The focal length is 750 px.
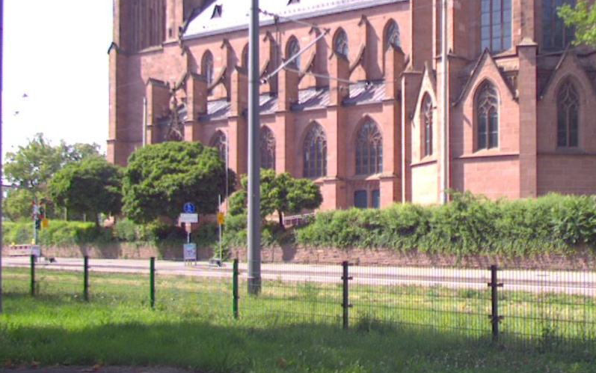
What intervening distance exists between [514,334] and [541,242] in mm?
22658

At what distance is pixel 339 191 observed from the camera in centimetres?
5836

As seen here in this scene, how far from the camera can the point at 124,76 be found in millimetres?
81737

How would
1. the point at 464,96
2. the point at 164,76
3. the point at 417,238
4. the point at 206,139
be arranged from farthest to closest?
1. the point at 164,76
2. the point at 206,139
3. the point at 464,96
4. the point at 417,238

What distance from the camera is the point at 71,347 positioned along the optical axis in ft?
30.5

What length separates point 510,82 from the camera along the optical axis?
1621 inches

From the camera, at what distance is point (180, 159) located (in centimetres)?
5172

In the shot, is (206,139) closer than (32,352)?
No

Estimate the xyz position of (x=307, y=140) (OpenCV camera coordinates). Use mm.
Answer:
(942, -3637, 61574)

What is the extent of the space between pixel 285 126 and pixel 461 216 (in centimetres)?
2913

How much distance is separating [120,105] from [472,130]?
4859 cm

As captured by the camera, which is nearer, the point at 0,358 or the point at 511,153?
the point at 0,358

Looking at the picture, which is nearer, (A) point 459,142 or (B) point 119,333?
(B) point 119,333

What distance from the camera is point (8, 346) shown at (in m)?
9.89

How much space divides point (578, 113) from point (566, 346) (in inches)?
1323

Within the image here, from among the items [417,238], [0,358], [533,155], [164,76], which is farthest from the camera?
[164,76]

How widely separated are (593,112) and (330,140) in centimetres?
2315

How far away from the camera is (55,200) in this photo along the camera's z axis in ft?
193

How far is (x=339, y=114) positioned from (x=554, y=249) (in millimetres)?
29829

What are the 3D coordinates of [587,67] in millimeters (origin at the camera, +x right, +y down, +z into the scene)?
(16319, -6543, 40946)

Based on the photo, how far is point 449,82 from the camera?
4253 centimetres

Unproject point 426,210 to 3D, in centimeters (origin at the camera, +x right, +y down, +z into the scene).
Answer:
(646, 115, 3679)

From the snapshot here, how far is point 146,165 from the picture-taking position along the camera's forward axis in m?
52.2
